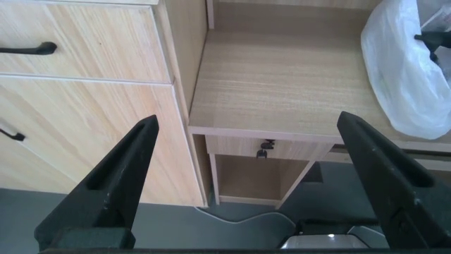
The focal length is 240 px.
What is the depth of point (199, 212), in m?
1.002
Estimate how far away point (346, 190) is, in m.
1.052
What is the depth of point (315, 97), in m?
0.484
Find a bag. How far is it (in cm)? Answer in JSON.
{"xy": [408, 63], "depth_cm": 38.5}
